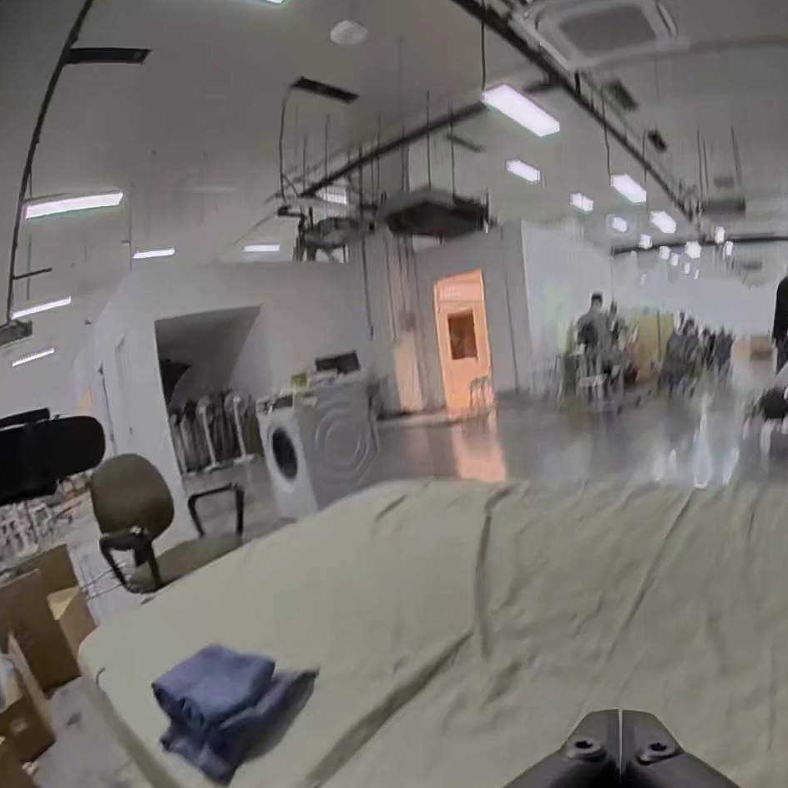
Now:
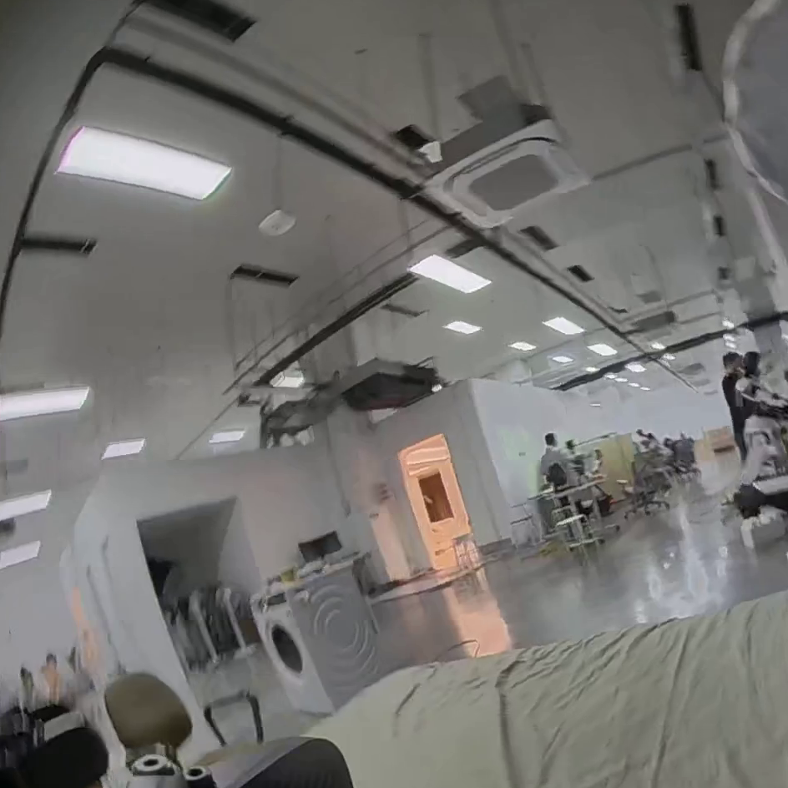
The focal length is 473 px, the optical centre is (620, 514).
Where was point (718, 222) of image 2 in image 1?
out of view
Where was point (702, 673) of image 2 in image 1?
[697, 534]
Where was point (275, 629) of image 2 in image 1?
[277, 433]
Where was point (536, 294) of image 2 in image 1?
[607, 150]
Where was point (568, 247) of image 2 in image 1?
[651, 110]
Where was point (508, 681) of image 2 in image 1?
[498, 505]
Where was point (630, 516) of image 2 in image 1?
[653, 393]
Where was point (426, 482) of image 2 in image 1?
[456, 319]
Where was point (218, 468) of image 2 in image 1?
[247, 275]
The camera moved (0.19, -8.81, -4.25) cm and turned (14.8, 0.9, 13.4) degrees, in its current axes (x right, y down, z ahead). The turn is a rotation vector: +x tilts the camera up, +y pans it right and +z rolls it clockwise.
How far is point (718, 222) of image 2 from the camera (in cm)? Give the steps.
Same point in image 1: out of view, so can't triangulate
Estimated depth ≈ 653.4 cm
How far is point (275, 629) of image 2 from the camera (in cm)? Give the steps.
Same point in image 1: (277, 433)
Lens distortion: too large to triangulate
Estimated depth ≈ 245.2 cm
